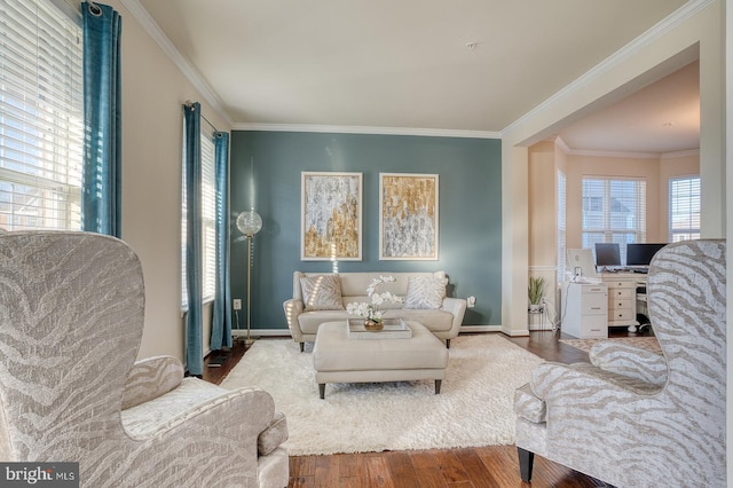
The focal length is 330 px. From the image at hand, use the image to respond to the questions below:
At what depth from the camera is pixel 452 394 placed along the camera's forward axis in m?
2.67

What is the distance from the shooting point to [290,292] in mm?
4590

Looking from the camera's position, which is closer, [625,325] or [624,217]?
[625,325]

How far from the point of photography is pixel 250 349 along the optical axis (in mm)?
3902

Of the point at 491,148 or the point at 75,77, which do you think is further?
the point at 491,148

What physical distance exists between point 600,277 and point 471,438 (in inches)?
153

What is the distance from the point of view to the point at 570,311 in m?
4.68

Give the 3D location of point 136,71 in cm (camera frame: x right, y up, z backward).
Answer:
(-161, 121, -231)

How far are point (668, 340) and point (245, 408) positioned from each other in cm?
152

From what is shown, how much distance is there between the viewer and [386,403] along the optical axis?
2.51 metres

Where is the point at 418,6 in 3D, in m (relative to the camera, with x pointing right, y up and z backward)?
(0.35, 1.60, -2.22)

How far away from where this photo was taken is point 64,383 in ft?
2.47

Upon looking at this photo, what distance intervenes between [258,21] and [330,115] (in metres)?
1.81

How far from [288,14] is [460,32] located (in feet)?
4.21

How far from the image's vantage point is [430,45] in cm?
266

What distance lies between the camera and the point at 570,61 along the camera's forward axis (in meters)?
2.90

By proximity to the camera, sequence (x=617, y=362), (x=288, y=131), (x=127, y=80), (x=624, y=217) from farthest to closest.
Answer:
(x=624, y=217)
(x=288, y=131)
(x=127, y=80)
(x=617, y=362)

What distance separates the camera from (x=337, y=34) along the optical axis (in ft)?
8.35

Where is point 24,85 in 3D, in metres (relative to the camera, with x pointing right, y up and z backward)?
(-1.59, 0.74, -1.53)

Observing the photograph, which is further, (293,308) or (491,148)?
(491,148)

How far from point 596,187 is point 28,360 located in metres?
7.02

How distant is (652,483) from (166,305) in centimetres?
310

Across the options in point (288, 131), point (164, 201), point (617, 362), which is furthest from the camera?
point (288, 131)
